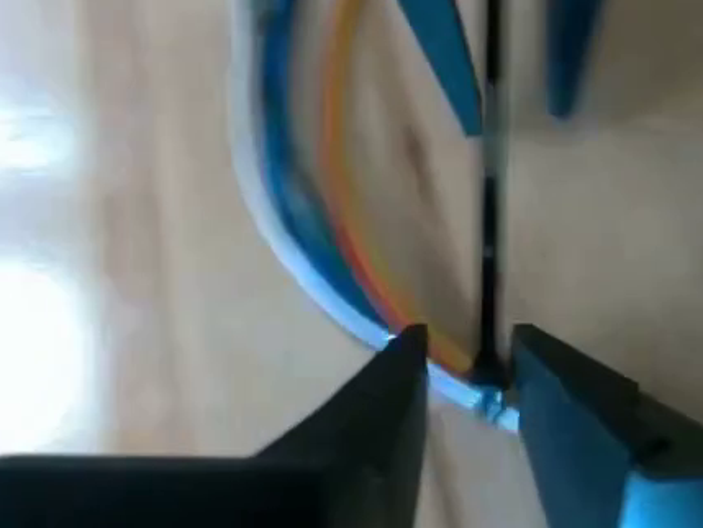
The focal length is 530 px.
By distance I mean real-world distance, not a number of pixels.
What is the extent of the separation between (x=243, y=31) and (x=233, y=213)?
0.064m

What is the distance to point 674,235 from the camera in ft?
0.358

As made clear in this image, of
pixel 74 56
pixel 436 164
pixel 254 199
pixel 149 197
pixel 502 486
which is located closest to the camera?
pixel 502 486

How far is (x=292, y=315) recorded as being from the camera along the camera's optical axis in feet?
0.492

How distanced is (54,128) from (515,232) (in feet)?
0.593

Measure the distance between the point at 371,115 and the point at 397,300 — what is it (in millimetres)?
54

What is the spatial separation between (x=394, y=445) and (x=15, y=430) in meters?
0.176

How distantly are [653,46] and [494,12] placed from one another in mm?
43

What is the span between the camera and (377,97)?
0.497 ft

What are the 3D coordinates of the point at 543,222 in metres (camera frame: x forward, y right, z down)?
(0.123, 0.046, -0.010)

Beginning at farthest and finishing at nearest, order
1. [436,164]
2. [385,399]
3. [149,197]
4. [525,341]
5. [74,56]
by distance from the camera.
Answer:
[74,56]
[149,197]
[436,164]
[525,341]
[385,399]

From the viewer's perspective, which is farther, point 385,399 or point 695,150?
point 695,150

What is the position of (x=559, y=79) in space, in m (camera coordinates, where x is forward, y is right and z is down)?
(0.109, 0.045, -0.040)

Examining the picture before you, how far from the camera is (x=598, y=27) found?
126 millimetres

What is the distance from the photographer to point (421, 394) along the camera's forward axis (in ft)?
0.269

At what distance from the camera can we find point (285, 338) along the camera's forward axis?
15.0 centimetres

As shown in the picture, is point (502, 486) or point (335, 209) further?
point (335, 209)

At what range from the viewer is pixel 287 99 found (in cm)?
16.6

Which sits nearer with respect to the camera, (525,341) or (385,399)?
(385,399)

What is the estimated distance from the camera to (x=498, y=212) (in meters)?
0.129

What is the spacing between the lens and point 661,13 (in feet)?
0.391

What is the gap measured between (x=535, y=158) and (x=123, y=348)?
13.6cm

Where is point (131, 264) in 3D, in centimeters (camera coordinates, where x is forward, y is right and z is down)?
(18.2, -7.0, 0.0)
